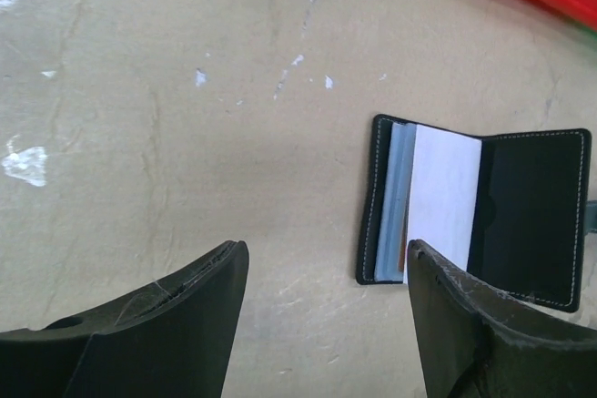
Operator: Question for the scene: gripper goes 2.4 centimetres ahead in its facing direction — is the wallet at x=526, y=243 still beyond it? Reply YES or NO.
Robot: YES
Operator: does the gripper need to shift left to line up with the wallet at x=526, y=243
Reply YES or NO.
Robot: NO
